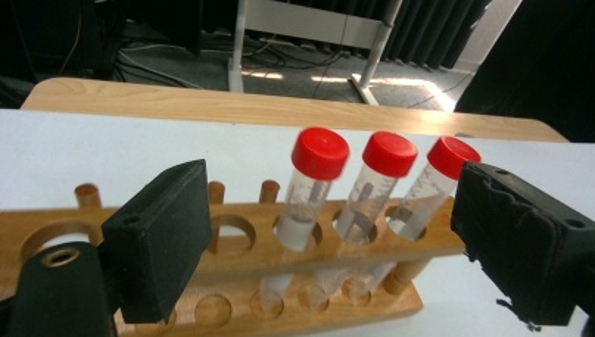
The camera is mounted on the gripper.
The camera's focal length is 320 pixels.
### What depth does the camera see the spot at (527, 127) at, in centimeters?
About 56.3 cm.

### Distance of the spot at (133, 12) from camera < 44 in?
Nope.

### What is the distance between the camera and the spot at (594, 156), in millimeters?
About 488 mm.

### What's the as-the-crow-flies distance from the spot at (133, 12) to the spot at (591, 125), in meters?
About 2.098 m.

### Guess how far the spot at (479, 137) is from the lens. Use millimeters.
About 489 mm.

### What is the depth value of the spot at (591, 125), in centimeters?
About 110.4 cm.

